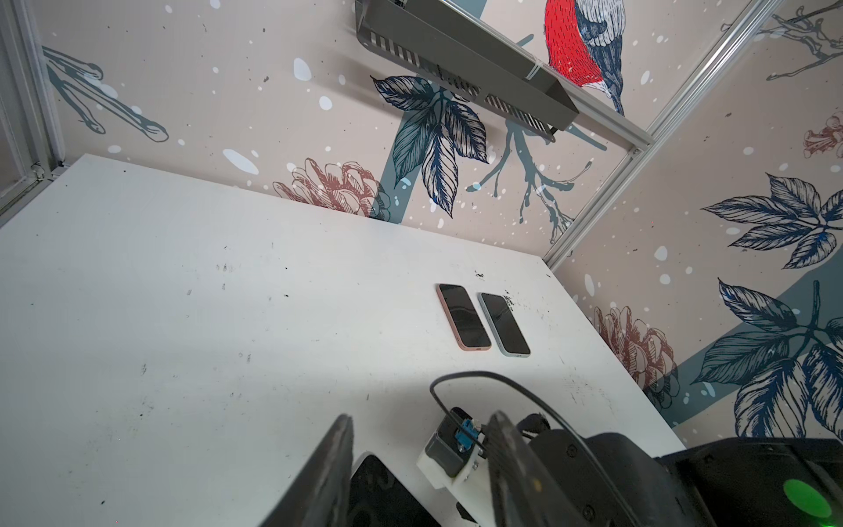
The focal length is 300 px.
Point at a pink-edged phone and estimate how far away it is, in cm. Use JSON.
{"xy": [463, 317], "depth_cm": 59.3}
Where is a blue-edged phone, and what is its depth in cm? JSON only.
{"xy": [504, 324], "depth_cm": 63.5}
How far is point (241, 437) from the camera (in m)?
0.312
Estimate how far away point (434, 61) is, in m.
0.422
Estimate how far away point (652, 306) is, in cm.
74.7
